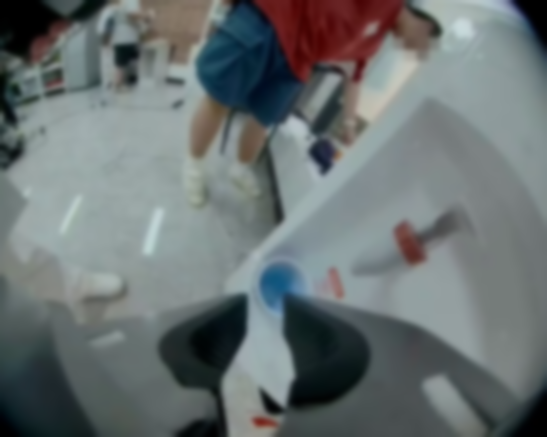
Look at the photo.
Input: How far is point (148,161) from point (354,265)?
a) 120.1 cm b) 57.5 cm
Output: a) 120.1 cm
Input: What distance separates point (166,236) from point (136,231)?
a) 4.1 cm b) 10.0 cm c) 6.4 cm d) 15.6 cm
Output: d) 15.6 cm
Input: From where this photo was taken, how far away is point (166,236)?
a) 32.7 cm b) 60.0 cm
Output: b) 60.0 cm
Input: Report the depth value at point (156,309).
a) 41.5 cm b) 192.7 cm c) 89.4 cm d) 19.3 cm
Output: a) 41.5 cm
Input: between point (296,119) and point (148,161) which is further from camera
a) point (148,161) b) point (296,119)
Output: b) point (296,119)
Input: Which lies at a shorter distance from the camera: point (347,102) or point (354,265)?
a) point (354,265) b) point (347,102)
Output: a) point (354,265)
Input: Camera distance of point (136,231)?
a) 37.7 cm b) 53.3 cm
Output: b) 53.3 cm
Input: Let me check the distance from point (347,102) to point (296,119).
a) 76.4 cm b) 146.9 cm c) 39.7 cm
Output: a) 76.4 cm
